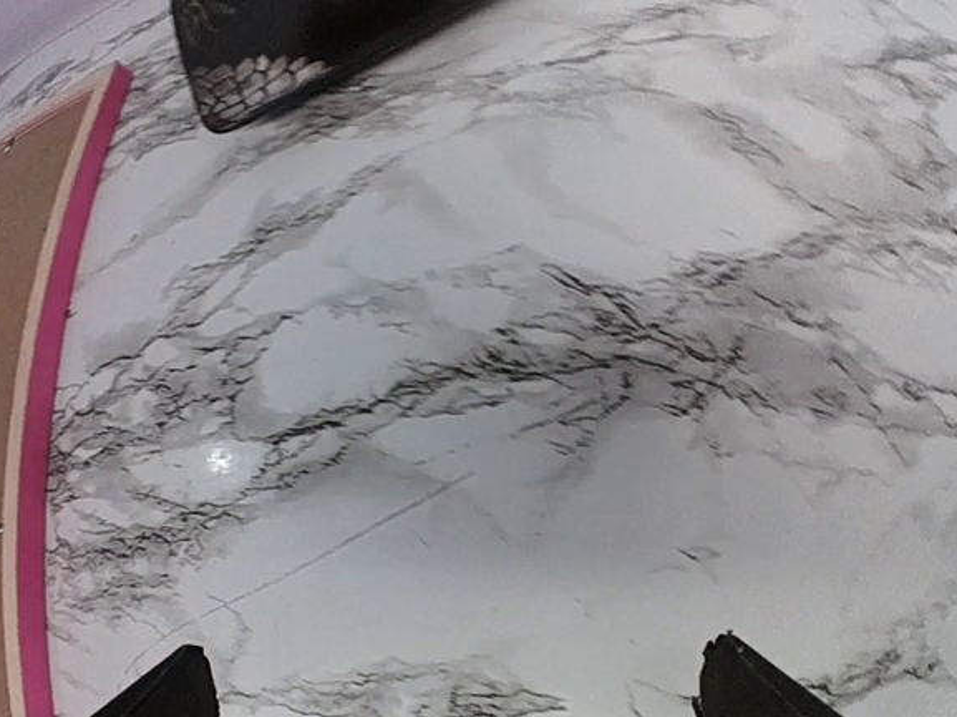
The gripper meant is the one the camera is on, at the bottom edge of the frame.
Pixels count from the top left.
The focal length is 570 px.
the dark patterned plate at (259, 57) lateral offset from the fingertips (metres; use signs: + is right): -0.107
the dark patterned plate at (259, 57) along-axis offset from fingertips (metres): 0.260
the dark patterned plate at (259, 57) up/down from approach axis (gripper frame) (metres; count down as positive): -0.138
